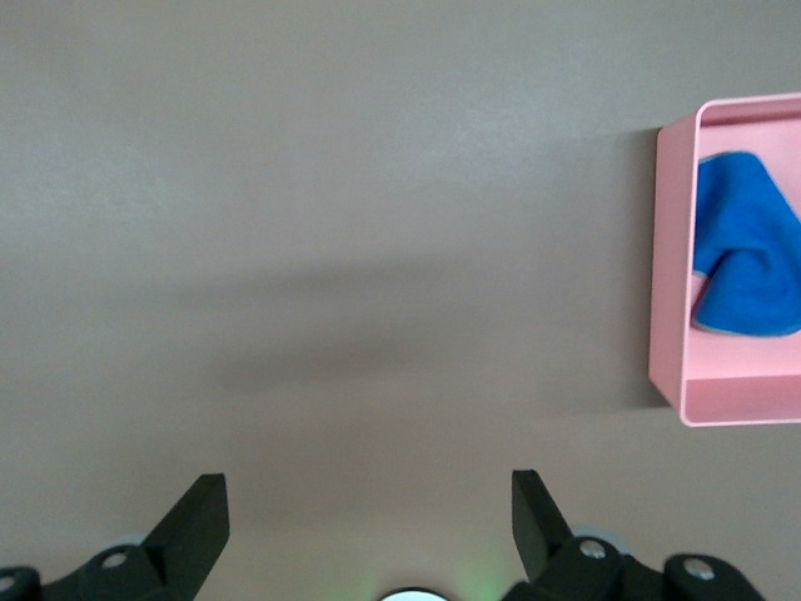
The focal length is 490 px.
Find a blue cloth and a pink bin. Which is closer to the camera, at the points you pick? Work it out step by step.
Blue cloth: pixel (746, 224), depth ≈ 50.3 cm
Pink bin: pixel (721, 381), depth ≈ 58.8 cm
Comparison: 50.3 < 58.8
Closer: blue cloth
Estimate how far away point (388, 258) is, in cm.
58.8
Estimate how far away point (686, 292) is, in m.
0.480
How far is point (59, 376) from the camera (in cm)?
65.7
